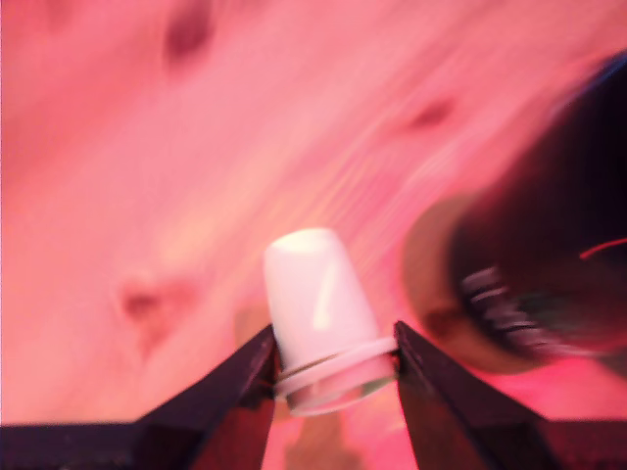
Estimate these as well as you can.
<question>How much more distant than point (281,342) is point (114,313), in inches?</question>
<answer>2.6</answer>
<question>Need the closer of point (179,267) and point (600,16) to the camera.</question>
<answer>point (179,267)</answer>
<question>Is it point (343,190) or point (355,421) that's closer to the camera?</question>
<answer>point (355,421)</answer>
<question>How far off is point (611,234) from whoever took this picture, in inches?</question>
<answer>4.1</answer>
